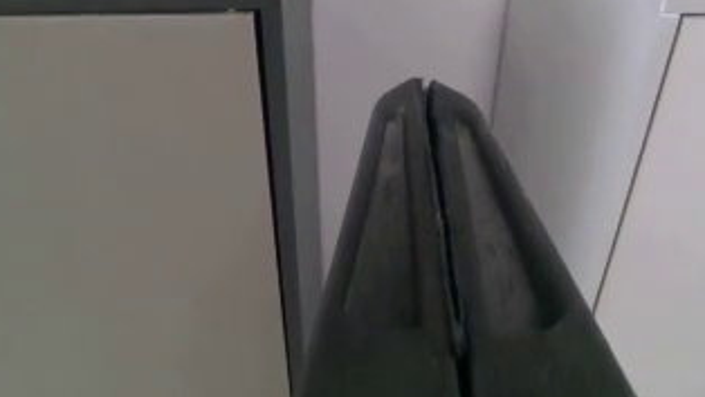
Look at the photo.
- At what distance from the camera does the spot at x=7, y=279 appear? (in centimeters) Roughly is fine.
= 41
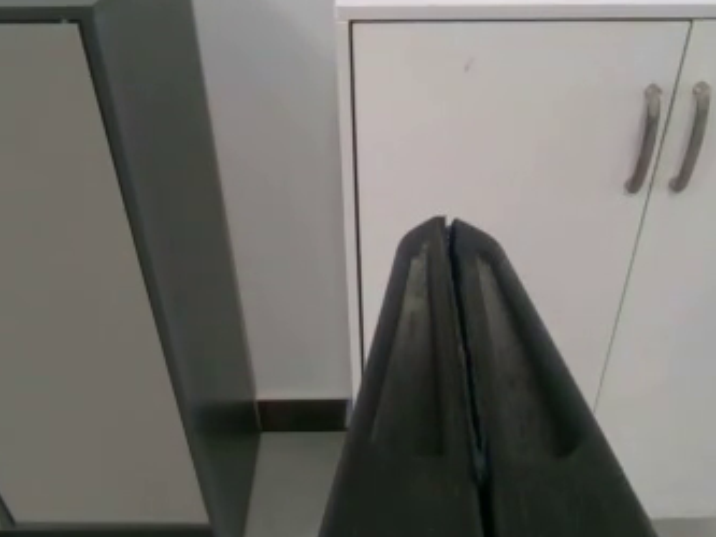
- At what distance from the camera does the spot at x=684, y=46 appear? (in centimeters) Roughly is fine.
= 48
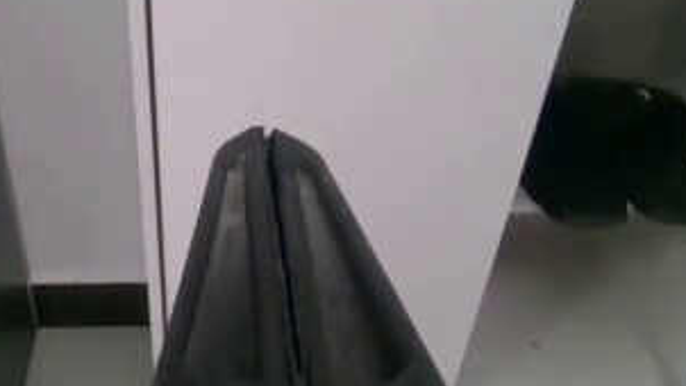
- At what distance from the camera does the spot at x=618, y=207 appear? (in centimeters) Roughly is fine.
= 60
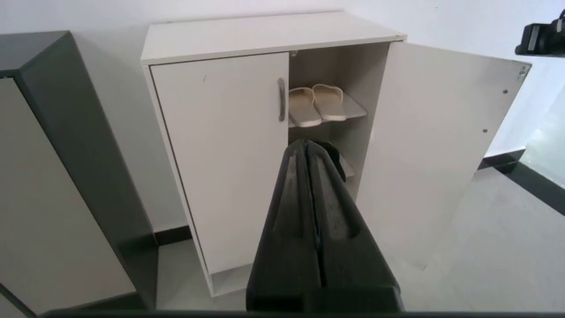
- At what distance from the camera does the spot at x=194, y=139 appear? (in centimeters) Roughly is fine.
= 55
